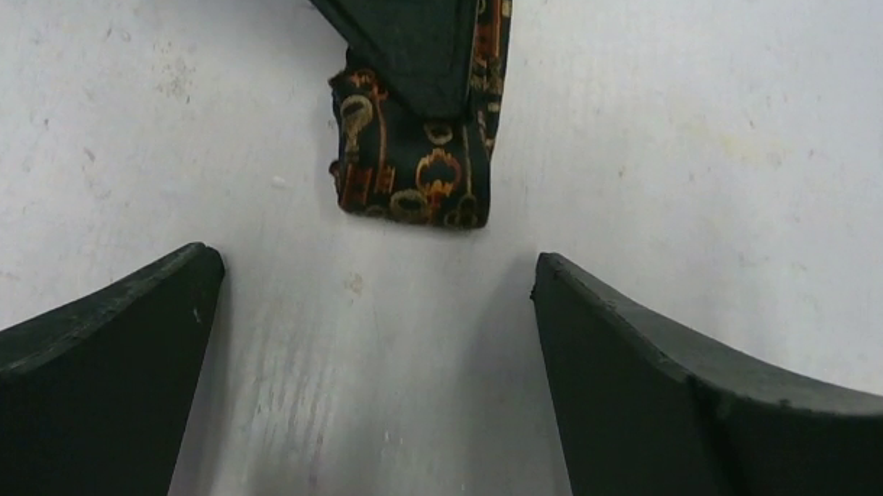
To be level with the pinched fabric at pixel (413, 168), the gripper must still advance 1.3 cm.
